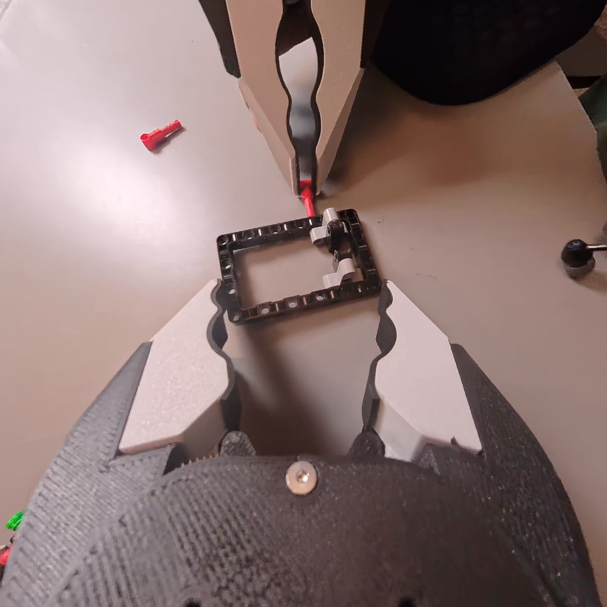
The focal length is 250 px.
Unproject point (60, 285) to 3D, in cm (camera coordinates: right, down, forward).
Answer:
(-15.6, -1.1, 16.3)

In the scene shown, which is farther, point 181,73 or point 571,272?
point 181,73

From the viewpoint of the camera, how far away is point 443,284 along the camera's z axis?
0.152 meters

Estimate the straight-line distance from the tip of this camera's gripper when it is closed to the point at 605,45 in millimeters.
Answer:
470

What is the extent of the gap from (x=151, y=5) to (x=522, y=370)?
16.71 inches

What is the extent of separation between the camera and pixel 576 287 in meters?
0.147

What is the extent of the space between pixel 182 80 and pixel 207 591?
29.9 cm

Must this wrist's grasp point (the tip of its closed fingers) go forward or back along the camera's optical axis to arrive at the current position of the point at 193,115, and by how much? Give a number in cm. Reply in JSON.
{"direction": "forward", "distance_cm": 4.7}

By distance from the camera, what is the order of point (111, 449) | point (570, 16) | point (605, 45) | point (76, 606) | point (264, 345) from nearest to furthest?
1. point (76, 606)
2. point (111, 449)
3. point (264, 345)
4. point (570, 16)
5. point (605, 45)

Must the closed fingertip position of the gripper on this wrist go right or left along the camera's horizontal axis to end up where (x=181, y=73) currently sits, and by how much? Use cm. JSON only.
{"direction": "left", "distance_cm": 10.2}

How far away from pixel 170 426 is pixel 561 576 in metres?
0.079

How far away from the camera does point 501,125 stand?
182 millimetres

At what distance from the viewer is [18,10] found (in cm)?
24.8

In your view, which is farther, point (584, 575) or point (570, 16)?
point (570, 16)

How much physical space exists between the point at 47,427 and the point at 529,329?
0.890ft

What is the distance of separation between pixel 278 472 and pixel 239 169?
0.623 ft

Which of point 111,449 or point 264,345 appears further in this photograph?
point 264,345

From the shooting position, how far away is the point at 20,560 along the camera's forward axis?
43 millimetres

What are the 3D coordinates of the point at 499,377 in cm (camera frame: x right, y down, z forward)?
(10.4, 4.0, 13.6)

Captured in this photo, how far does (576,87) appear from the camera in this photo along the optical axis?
0.955 feet

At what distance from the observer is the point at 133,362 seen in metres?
0.080

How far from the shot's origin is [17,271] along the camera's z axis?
168 millimetres

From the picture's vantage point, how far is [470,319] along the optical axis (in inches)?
5.73

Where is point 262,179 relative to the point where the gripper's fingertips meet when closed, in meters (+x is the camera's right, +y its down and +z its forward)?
(-0.029, -0.073, 0.027)

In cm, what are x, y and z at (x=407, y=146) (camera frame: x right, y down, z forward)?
(7.4, -11.2, 18.1)

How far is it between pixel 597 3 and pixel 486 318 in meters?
0.260

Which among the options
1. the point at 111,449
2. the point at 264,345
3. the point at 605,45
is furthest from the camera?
the point at 605,45
